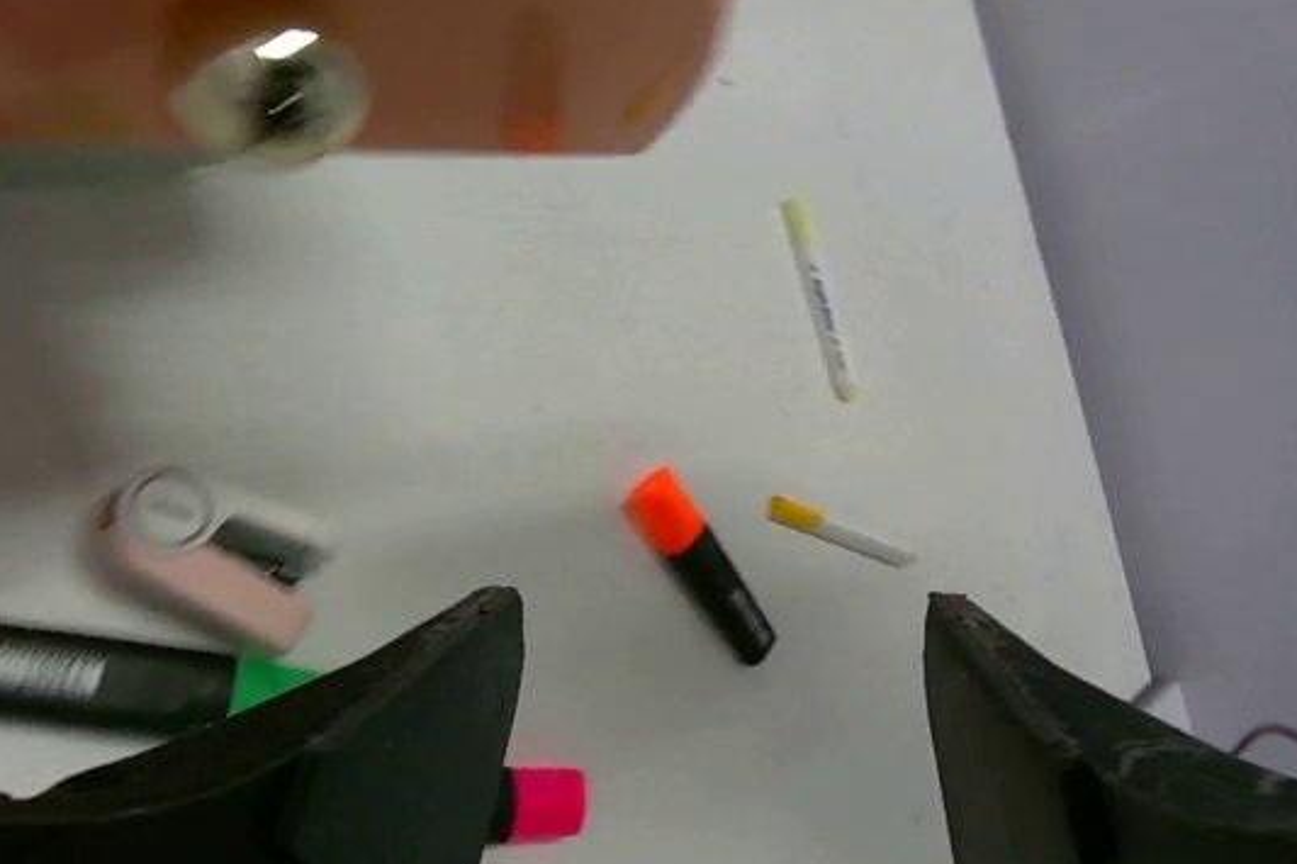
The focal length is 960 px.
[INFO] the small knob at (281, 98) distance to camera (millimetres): 119
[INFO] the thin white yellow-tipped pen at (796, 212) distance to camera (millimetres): 571
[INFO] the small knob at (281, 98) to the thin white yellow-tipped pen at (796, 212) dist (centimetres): 48
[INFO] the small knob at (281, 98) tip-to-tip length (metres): 0.02
